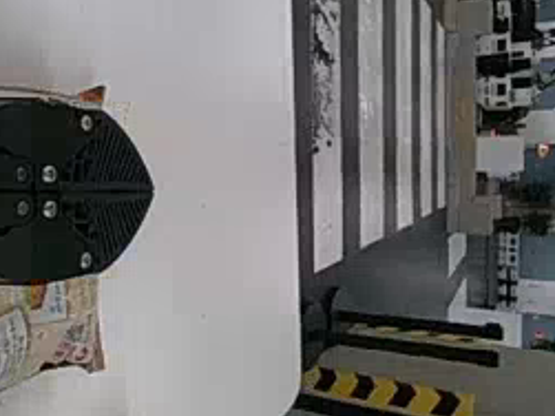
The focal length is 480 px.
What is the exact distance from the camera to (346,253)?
9.555 feet

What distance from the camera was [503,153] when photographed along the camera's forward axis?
807.3 cm

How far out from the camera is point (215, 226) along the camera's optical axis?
1.475 ft

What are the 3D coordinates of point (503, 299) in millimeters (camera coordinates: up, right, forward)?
(-2704, 6647, 14002)

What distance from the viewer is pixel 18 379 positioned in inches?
9.49

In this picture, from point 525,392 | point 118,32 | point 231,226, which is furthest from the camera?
point 525,392

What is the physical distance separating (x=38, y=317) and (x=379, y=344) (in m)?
2.143

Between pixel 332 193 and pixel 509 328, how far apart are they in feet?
17.867

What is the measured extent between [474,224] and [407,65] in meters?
2.923

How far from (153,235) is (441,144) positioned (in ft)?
19.136

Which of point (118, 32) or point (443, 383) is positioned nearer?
point (118, 32)

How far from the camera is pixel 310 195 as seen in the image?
8.044 ft

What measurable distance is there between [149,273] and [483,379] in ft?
7.779

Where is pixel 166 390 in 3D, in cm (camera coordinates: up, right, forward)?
(-14.8, -9.0, 39.9)

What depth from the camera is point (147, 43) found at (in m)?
0.366

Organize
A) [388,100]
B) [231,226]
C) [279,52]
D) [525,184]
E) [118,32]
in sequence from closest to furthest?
[118,32], [231,226], [279,52], [388,100], [525,184]

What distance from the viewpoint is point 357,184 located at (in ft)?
10.099

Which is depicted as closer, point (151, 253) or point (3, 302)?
point (3, 302)

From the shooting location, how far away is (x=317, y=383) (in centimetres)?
238.8

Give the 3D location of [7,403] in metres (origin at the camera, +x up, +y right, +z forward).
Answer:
(-0.111, -0.153, 0.281)

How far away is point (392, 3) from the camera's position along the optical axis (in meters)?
3.747

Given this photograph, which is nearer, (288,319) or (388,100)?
(288,319)

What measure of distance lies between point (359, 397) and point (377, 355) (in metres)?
0.381
